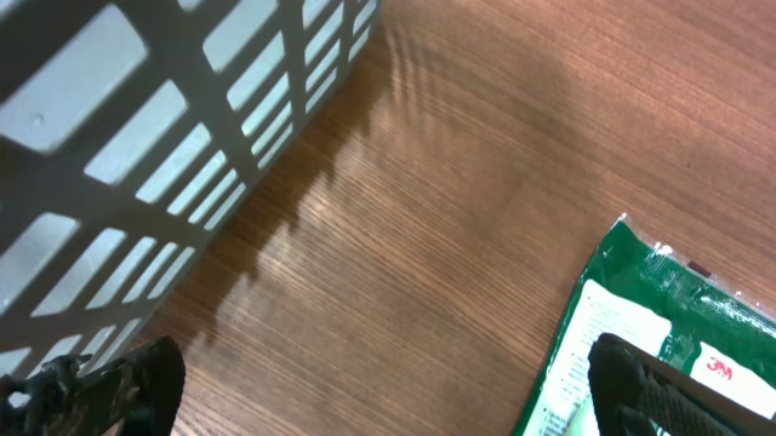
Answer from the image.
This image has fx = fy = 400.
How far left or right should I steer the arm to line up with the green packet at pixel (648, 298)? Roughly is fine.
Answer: My estimate is 6 in right.
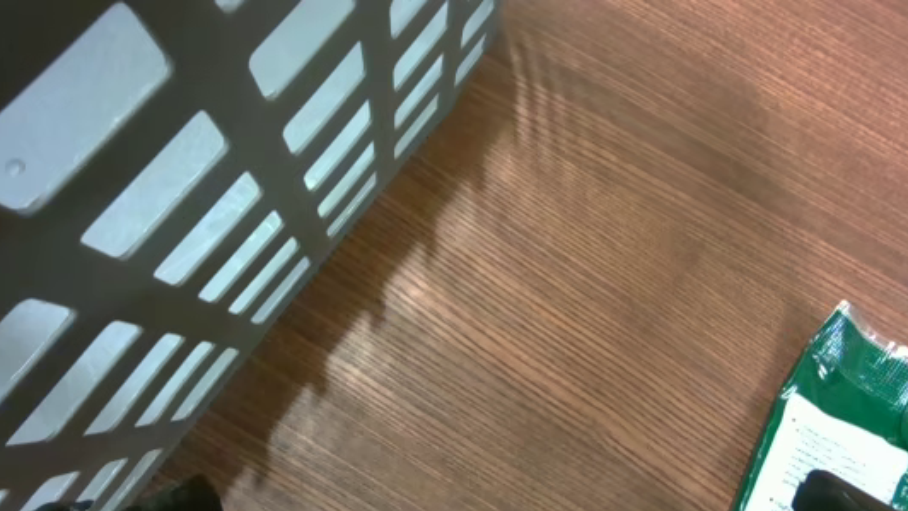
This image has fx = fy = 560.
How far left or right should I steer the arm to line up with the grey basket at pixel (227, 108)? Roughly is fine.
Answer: My estimate is 2 in left.
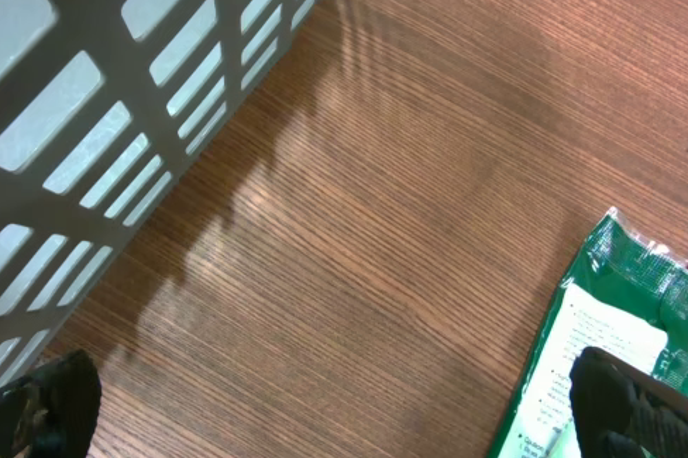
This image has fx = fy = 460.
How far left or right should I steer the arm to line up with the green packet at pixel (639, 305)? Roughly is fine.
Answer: My estimate is 6 in right.
